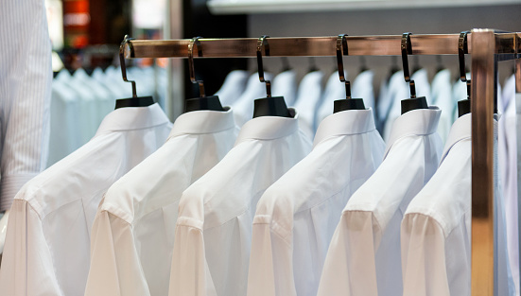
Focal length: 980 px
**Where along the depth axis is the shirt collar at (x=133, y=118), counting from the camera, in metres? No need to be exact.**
1.9

